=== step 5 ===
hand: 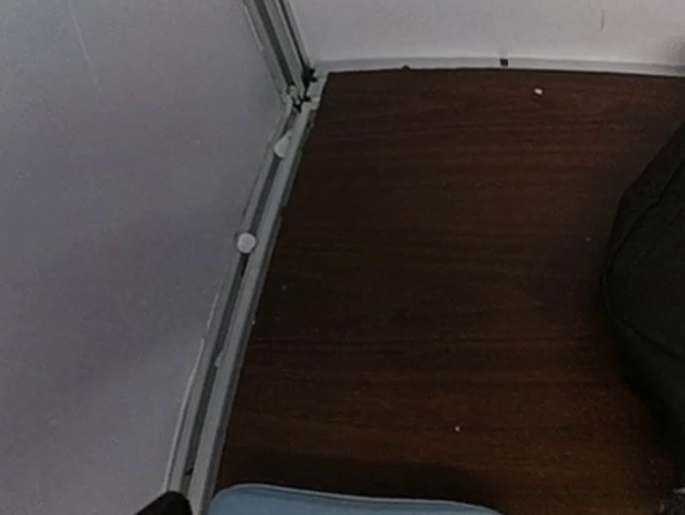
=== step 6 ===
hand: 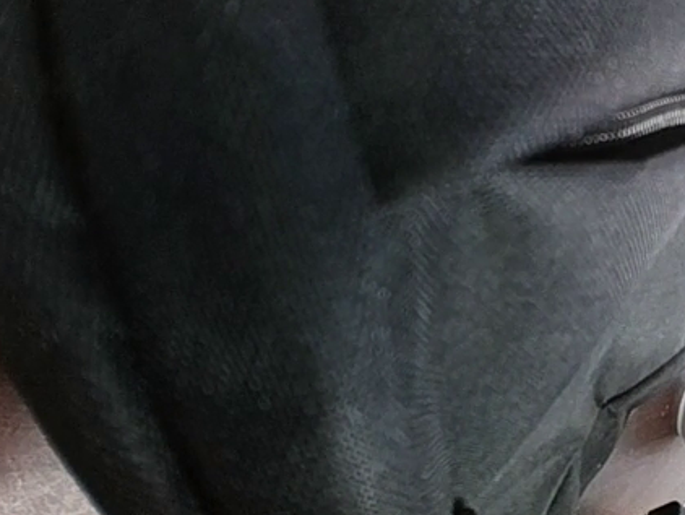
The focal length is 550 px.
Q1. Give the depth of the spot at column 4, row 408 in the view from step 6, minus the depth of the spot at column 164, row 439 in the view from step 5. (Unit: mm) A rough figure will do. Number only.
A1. -231

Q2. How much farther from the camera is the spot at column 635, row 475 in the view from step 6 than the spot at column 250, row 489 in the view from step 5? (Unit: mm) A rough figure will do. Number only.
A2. 103

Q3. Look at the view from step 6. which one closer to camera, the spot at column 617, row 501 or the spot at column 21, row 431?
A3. spot at column 21, row 431

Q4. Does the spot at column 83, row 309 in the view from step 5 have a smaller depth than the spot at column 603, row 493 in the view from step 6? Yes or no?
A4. Yes.

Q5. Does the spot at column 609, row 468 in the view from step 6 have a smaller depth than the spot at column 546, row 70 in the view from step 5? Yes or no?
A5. Yes.

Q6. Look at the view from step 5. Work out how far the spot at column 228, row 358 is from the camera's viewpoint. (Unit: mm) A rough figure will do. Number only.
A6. 385

